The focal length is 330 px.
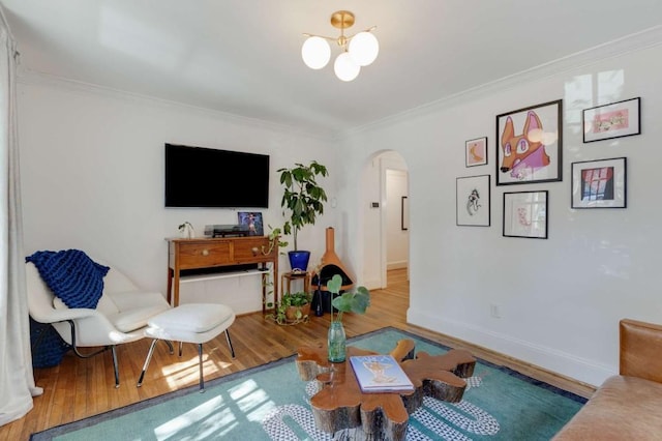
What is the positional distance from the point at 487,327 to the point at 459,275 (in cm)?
52

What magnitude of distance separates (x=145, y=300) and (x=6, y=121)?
1620 millimetres

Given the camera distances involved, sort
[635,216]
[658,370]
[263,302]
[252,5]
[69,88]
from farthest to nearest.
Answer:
[263,302]
[69,88]
[635,216]
[252,5]
[658,370]

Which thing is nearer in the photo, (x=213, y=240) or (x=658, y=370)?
(x=658, y=370)

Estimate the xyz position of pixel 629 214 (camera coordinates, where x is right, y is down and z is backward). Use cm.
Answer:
(200, -4, -221)

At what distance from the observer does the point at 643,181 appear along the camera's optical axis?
2150mm

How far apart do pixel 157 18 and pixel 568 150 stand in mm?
2925

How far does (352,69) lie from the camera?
6.27ft

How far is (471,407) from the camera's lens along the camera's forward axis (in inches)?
79.4

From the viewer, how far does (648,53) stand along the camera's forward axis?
2.13 meters

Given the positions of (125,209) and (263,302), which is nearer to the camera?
(125,209)

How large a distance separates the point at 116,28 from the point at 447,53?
2.19 meters

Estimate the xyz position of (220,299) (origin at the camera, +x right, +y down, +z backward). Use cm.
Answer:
(-128, 92, -381)

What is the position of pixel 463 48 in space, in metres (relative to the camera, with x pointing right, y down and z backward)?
(0.93, -1.20, -2.29)

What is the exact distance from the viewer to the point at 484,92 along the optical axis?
9.71 feet

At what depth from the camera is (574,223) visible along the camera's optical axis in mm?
2455

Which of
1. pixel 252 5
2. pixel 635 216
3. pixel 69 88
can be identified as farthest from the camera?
pixel 69 88

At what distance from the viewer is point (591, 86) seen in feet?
7.76

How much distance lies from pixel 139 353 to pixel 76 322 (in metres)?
0.76

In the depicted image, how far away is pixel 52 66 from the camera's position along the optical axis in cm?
260

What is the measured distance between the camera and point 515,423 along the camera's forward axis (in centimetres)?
185

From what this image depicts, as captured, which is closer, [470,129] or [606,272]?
[606,272]

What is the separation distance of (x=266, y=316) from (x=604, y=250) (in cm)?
326
